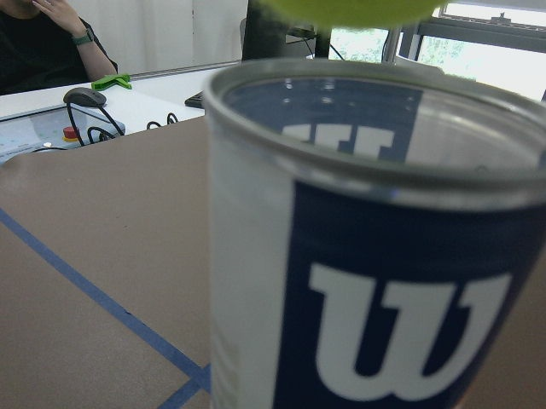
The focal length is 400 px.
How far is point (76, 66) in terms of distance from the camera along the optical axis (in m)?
1.41

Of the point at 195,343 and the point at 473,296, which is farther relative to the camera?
the point at 195,343

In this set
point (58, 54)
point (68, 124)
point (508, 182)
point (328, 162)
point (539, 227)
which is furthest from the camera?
point (58, 54)

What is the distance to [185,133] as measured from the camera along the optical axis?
643 mm

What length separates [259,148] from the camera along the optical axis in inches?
3.61

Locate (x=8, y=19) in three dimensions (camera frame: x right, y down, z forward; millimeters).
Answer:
(-866, -612, 1283)

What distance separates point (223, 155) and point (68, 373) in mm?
225

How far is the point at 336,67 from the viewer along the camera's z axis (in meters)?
0.13

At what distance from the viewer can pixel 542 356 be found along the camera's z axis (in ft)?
0.98

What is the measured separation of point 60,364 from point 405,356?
247 mm

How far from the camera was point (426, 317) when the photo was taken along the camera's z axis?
0.346 ft

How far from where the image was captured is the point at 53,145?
73.4cm

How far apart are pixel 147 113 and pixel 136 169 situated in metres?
0.57

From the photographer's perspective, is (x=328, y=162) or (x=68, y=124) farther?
(x=68, y=124)

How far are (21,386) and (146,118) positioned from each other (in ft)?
2.76

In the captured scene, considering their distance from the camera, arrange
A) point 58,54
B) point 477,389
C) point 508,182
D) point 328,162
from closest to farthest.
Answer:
point 508,182 < point 328,162 < point 477,389 < point 58,54

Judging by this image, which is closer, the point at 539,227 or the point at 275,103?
the point at 275,103

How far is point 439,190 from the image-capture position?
4.43 inches

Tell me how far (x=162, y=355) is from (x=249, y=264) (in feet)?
0.58

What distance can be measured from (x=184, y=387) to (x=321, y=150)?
0.20m

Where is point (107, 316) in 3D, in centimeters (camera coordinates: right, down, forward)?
(-12.5, 8.4, 29.9)

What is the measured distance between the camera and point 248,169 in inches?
4.81

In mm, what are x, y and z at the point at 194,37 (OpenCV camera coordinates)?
(-439, -937, 2202)
